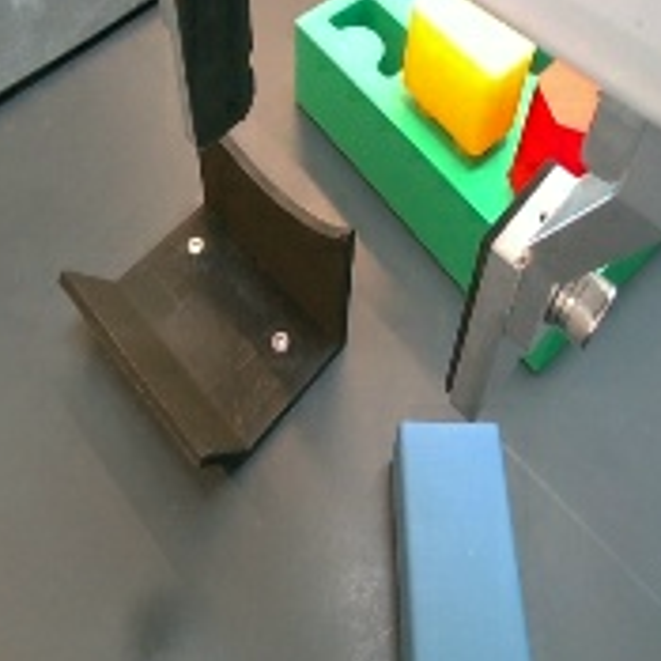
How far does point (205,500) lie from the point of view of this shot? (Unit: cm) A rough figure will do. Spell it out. thirty centimetres
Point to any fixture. (217,330)
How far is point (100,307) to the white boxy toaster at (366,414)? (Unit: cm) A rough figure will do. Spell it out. no white boxy toaster in view
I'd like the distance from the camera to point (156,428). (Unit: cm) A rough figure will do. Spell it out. thirty-one centimetres
